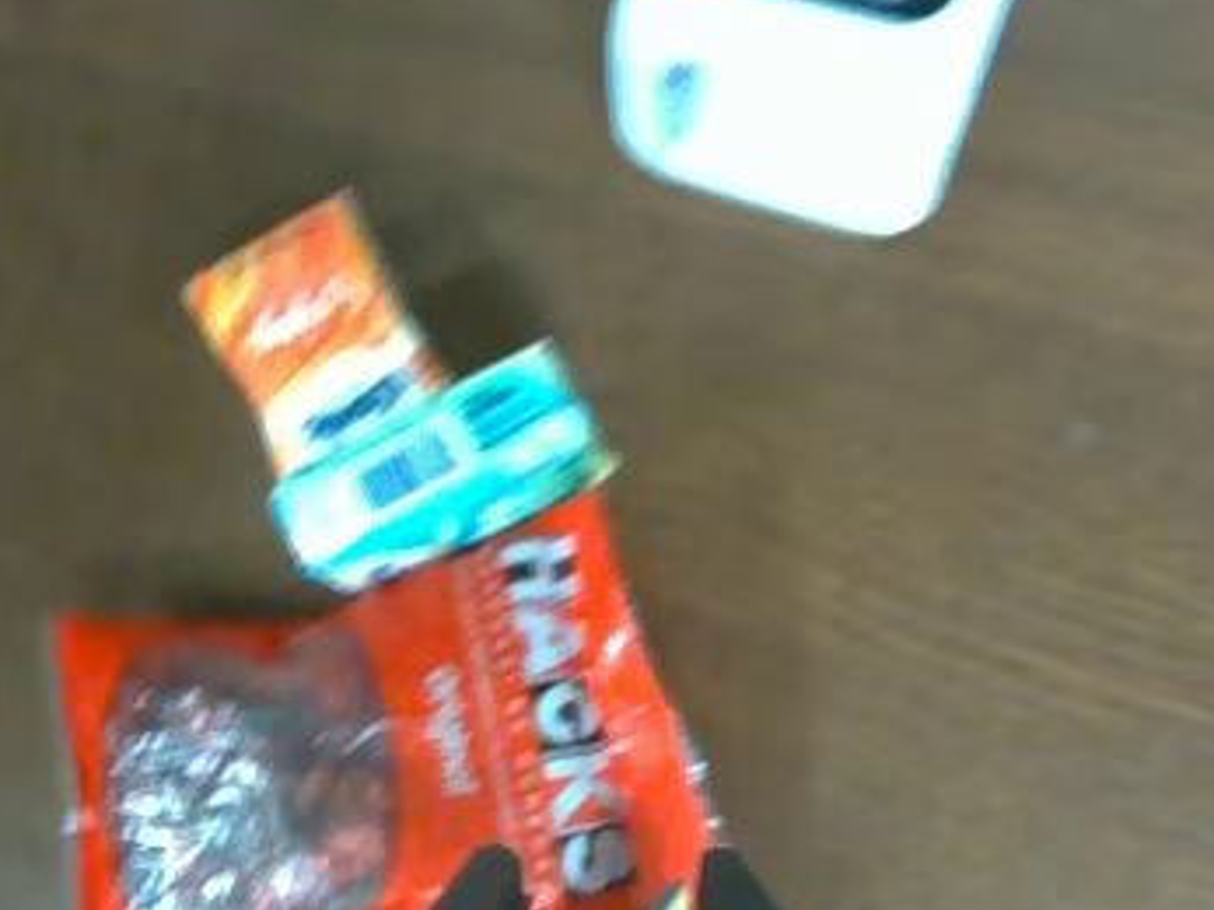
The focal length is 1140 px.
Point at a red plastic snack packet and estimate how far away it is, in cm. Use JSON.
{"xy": [316, 754], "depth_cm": 27.4}
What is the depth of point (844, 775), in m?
0.289
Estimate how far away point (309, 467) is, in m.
0.275
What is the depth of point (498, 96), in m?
0.352
